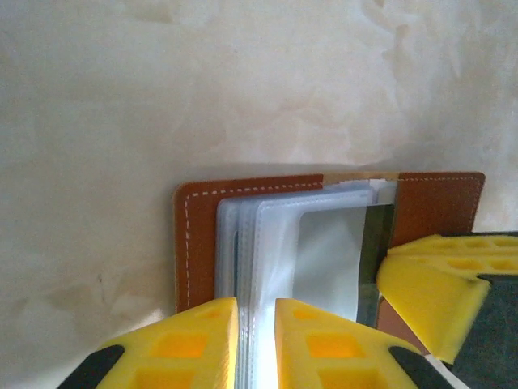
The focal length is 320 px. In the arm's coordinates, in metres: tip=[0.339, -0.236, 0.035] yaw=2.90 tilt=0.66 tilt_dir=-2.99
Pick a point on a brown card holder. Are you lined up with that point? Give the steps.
Brown card holder: at (435, 203)
Spot straight below the gripper: (240, 300)
Gap right in the picture: about 0.116 m
Gap up in the picture: about 0.016 m
Picture right, in the arm's axes = (cos(yaw), sin(yaw)) = (cos(2.90), sin(2.90)) = (-0.971, 0.239)
Picture up, in the arm's axes = (-sin(yaw), cos(yaw)) = (-0.239, -0.971)
Move = gap right * picture right + gap up * picture up = 0.116 * (-0.971, 0.239) + 0.016 * (-0.239, -0.971) = (-0.116, 0.012) m
New position = tip + move = (0.339, -0.236) + (-0.116, 0.012) = (0.223, -0.224) m
Distance to move = sqrt((-0.116)^2 + 0.012^2) = 0.117 m
Lined up (within 0.02 m)? 0.117 >= 0.02, so no
